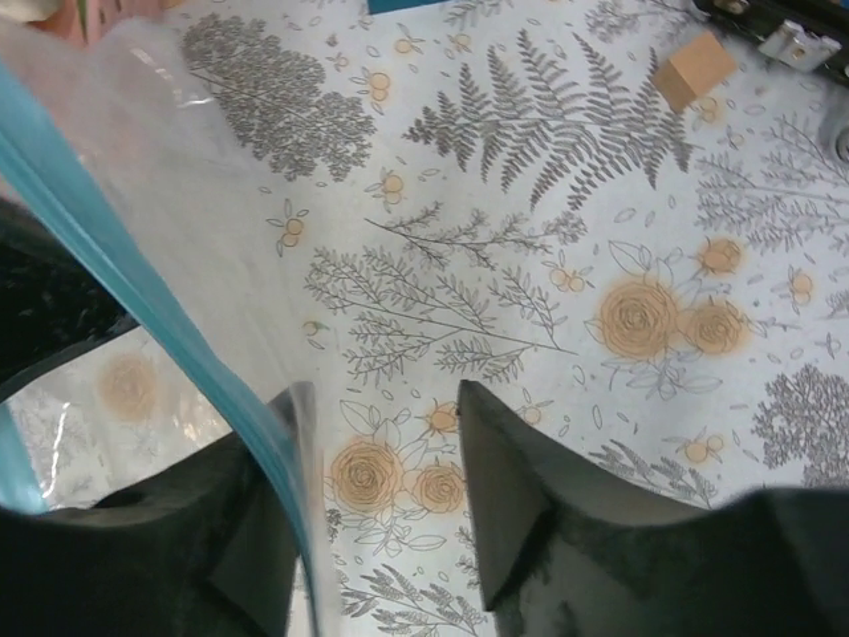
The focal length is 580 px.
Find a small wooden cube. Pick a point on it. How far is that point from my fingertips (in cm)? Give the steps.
Where the fingertips would meet: at (385, 395), depth ≈ 14.9 cm
Small wooden cube: at (698, 67), depth ≈ 28.9 cm
Ahead = object depth - fingertip depth = 28.9 - 14.9 = 14.0 cm
Right of the fingertips ≈ 15.9 cm
Down from the fingertips ≈ -15.0 cm
Distance = √(ahead² + right² + down²) = √(14.0² + 15.9² + (-15.0)²) = 26.0 cm
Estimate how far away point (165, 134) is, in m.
0.330
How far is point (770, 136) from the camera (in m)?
0.309
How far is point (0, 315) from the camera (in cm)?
10.5
